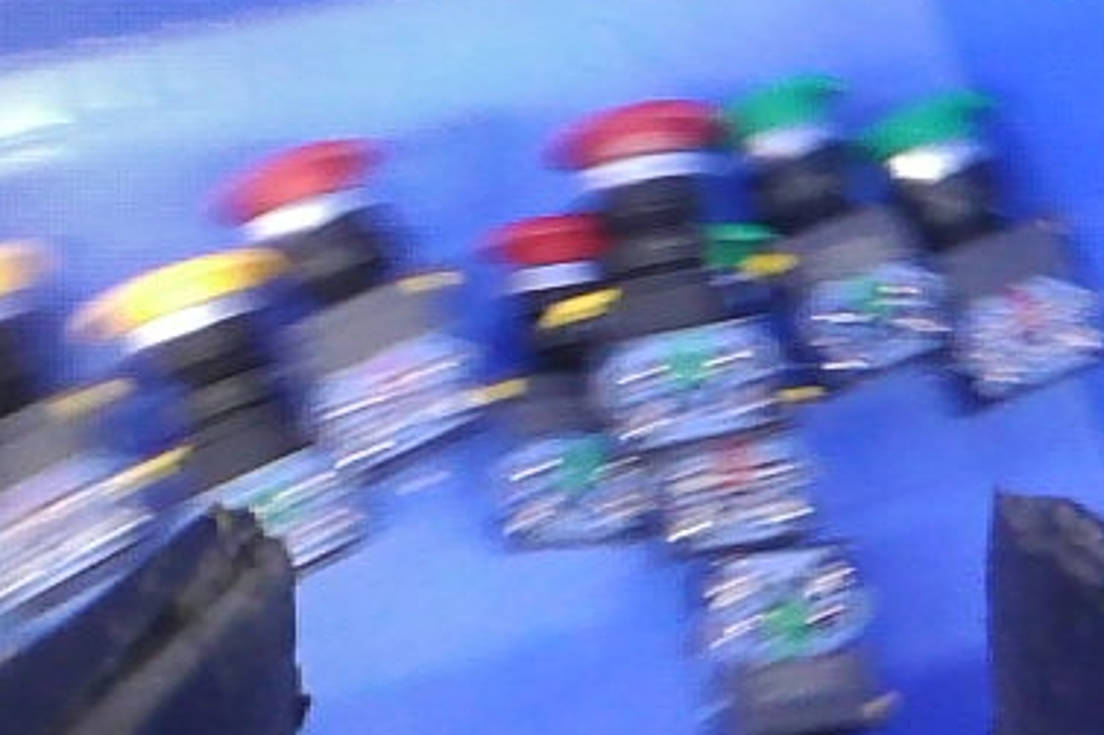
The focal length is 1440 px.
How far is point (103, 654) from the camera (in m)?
0.080
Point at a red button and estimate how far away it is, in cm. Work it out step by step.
Pixel: (660, 127)
Endpoints: (552, 144), (717, 119)
Span in the image = sqrt((717 - 552)^2 + (144 - 119)^2) = 167 px
Real span ≈ 3.8 cm
Distance = focal length * real span / span in the image = 1440 * 3.8 / 167 = 32.8 cm
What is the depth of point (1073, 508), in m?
0.112
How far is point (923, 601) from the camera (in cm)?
35.4
